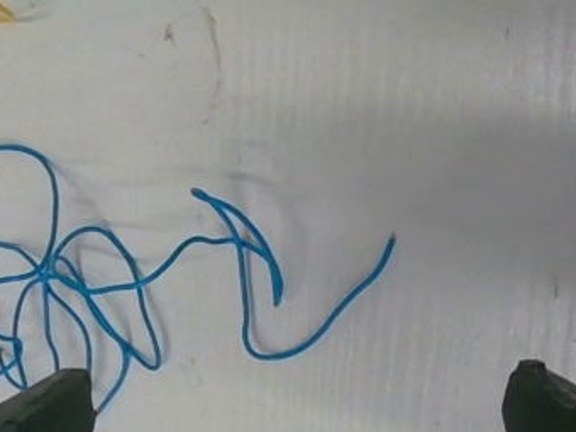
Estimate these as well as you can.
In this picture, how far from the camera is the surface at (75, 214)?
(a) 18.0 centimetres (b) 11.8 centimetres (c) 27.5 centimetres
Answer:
c
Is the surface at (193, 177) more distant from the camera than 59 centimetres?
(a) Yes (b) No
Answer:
b
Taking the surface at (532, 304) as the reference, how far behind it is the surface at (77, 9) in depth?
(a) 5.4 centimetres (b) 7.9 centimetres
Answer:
a
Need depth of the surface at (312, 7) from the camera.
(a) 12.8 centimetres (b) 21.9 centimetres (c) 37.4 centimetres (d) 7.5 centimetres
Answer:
b
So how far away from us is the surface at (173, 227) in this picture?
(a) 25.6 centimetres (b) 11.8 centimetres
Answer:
a
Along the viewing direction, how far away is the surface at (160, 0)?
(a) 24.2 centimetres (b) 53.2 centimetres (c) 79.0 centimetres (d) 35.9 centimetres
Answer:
a
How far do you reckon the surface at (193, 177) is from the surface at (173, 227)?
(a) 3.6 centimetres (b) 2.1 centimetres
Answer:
b
